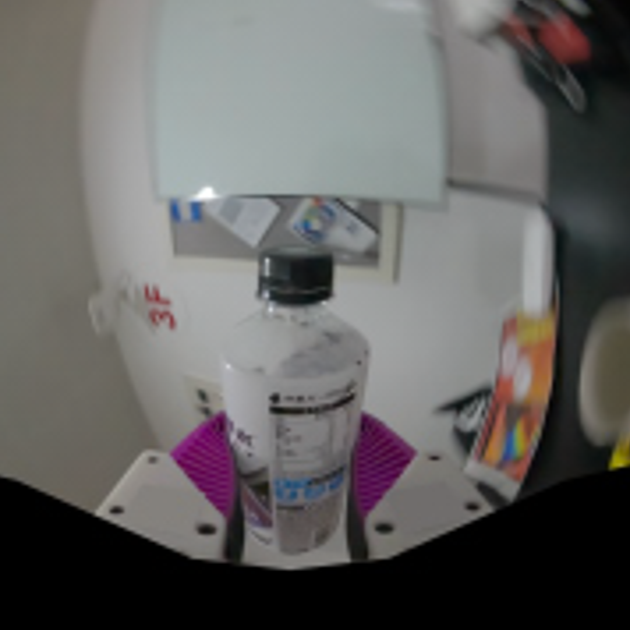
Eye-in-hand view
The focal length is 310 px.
How far into the scene is pixel (430, 245), counting from the camera? Answer: 1.103 meters.
Distance, pixel (430, 245) to pixel (185, 231)? Answer: 1.051 meters.
Please give distance of pixel (51, 196) from pixel (493, 146). Answer: 2.090 meters.
How far does pixel (185, 231) lie from the point of view of this shot? Answer: 1.287 meters.
